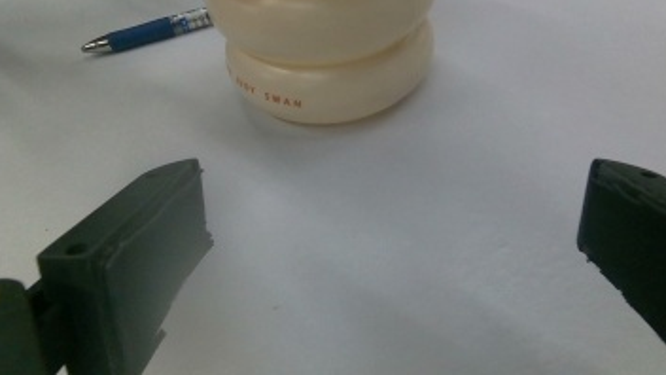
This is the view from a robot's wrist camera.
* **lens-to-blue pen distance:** 253 millimeters.
